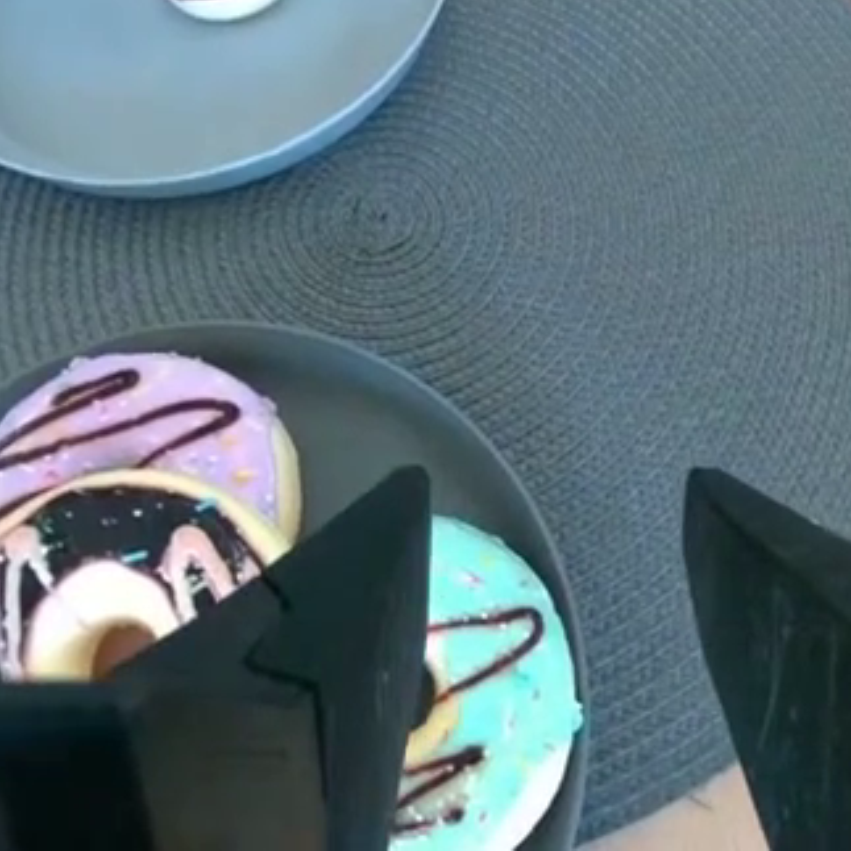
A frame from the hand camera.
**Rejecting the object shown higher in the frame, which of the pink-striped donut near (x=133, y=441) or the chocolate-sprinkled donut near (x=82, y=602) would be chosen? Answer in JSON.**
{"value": "the chocolate-sprinkled donut"}

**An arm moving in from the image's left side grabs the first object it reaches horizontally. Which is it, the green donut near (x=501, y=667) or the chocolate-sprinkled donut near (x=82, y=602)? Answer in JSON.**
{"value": "the chocolate-sprinkled donut"}

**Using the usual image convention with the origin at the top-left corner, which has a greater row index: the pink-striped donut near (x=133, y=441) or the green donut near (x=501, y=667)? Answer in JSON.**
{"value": "the green donut"}

